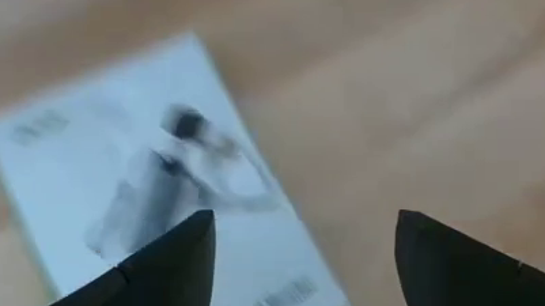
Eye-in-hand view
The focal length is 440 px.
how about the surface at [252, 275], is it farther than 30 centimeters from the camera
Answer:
No
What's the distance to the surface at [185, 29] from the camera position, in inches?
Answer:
Roughly 7.4 inches from the viewpoint.
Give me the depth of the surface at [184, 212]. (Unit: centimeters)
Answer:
15.0 centimeters.
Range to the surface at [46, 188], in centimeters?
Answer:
Estimated at 14.5 centimeters.
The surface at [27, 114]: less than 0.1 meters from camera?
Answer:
No
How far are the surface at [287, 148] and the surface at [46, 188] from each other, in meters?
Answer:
Around 0.088 meters, point to point.
